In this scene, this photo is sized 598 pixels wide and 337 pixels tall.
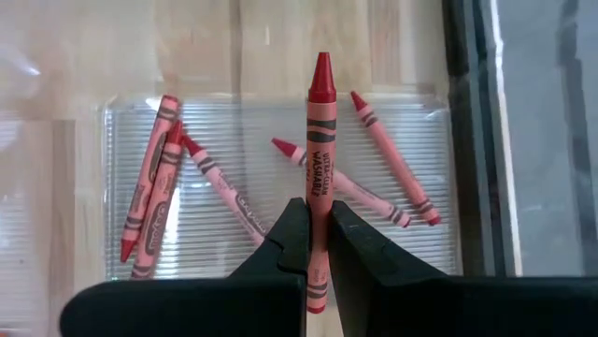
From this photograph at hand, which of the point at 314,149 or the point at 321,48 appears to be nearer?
the point at 314,149

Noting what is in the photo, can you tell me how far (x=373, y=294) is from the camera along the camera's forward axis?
0.204ft

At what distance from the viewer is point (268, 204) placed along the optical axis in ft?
0.58

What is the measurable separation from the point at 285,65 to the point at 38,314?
0.19 m

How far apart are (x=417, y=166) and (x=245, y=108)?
0.11 m

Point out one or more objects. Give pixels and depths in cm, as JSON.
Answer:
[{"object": "red crayon", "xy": [321, 112], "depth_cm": 8.6}]

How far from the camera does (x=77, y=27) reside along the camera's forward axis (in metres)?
0.17

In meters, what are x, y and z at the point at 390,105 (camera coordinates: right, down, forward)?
(0.059, -0.038, 0.191)

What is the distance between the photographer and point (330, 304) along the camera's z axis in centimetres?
17.8

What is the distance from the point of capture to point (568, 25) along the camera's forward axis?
0.21m

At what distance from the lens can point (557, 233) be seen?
0.20 meters

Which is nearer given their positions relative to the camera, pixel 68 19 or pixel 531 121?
pixel 68 19

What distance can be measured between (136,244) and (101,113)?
7.6cm

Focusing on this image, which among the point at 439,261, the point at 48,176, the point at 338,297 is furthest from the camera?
the point at 439,261

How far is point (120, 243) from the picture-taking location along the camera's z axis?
16.6 centimetres

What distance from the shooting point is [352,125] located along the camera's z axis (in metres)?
0.19

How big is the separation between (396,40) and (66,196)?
8.56 inches

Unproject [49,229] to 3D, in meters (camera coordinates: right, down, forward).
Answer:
(-0.133, 0.034, 0.163)
